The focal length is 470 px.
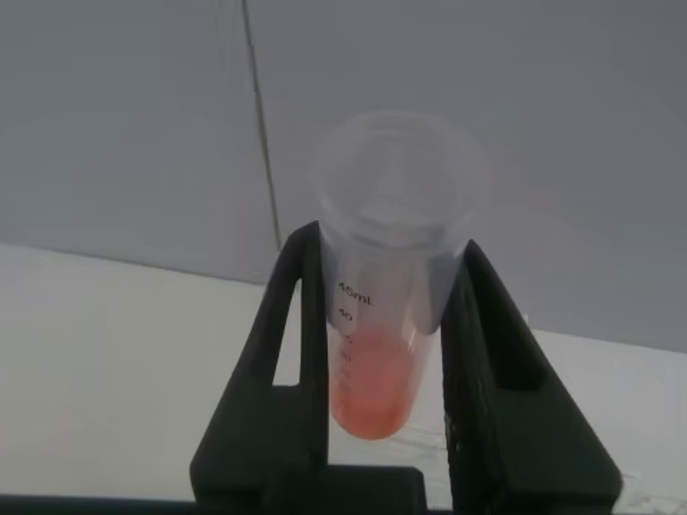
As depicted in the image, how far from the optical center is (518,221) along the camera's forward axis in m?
0.360

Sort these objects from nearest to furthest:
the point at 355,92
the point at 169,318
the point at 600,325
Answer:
the point at 355,92 < the point at 600,325 < the point at 169,318

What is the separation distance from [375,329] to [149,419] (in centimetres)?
31.5

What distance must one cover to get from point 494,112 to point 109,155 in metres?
0.336

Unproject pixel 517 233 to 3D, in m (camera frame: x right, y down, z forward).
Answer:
(0.137, -0.019, 0.367)

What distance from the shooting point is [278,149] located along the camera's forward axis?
37.5cm

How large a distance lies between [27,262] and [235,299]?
0.262 metres

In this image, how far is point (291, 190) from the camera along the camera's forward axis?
0.397 meters

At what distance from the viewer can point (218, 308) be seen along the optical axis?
45.4 cm

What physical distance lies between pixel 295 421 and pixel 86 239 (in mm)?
520

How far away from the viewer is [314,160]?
14.62 inches

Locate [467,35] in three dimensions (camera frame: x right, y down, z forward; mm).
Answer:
(77, -138, 289)

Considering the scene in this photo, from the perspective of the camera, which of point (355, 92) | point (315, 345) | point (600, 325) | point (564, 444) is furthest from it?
point (600, 325)

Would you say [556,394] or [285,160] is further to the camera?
[285,160]

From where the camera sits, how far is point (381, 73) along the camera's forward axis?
1.039ft

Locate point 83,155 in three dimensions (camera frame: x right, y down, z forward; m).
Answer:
(-0.244, -0.096, 0.434)

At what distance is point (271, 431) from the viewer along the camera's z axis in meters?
0.072

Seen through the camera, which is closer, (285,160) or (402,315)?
(402,315)

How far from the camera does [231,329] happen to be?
1.416 feet

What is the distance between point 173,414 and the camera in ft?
1.195

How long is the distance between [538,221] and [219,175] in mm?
267

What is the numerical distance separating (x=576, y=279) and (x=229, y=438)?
37.1 centimetres

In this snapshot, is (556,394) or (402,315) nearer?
(556,394)
